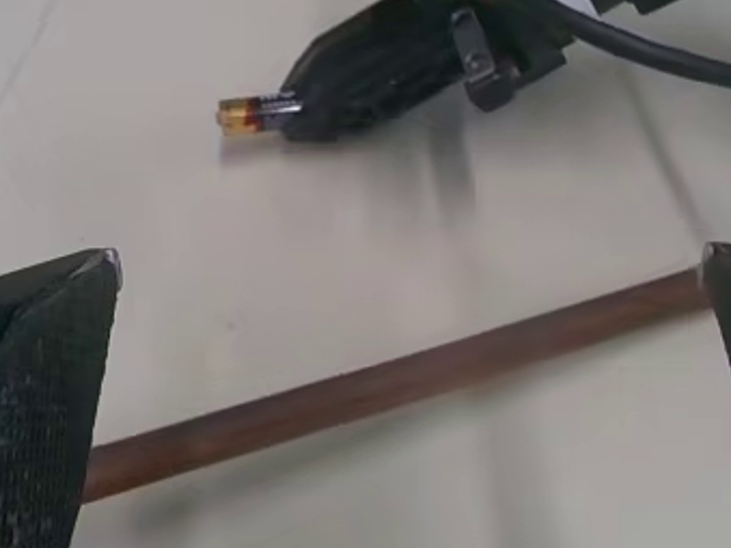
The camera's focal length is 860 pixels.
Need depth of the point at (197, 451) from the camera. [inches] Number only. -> 8.3
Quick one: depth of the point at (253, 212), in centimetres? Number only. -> 31.0
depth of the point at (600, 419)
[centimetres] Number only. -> 23.7
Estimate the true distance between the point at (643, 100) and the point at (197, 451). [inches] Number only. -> 8.3
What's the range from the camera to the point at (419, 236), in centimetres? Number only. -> 29.0
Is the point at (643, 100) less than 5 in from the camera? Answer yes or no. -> No
